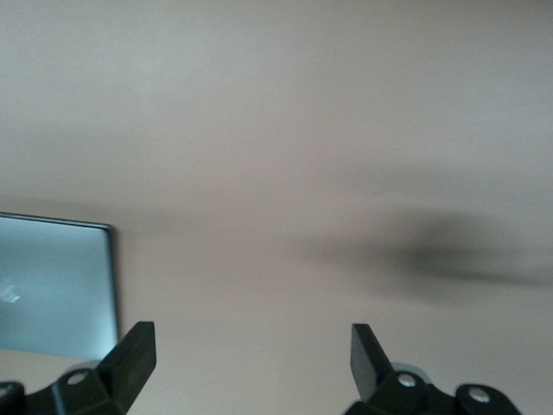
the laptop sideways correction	left 29.5cm
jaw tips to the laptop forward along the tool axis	29.1cm
